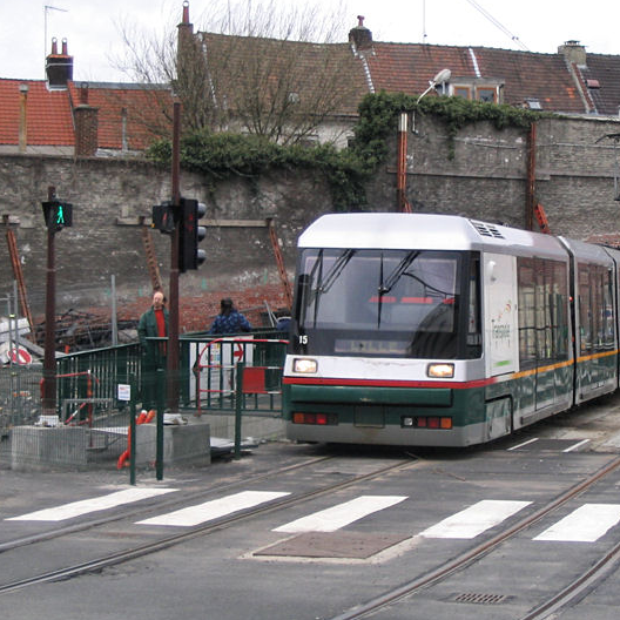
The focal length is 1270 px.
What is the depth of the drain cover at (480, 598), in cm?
828.9
